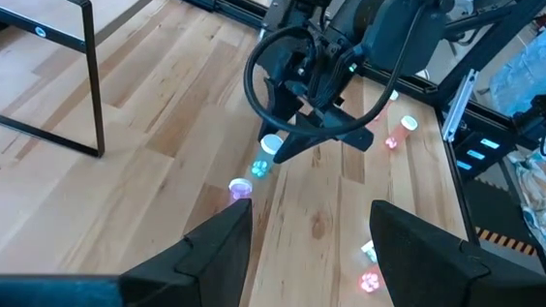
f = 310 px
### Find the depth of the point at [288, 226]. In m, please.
0.381 meters or so.

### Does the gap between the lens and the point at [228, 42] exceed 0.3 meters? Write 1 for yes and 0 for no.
1

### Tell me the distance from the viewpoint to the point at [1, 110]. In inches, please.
14.2 inches or so.

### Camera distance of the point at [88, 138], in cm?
Approximately 37.3 centimeters.

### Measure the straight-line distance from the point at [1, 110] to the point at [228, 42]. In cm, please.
They're about 35.6 centimeters apart.

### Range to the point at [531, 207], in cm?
Maybe 213.0 centimeters.

